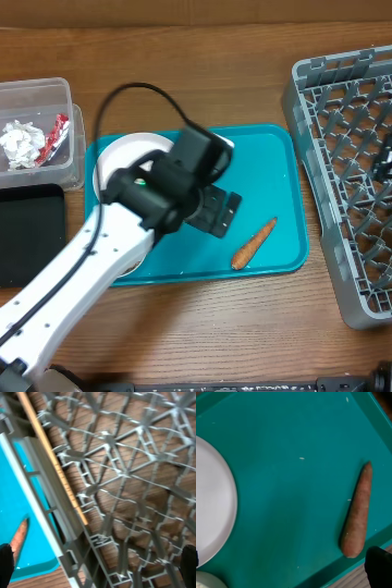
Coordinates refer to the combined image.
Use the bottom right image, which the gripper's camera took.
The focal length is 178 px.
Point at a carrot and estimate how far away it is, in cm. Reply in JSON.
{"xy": [358, 514], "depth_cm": 22.2}
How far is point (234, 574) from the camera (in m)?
0.243
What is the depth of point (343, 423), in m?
0.245
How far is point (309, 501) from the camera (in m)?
0.243
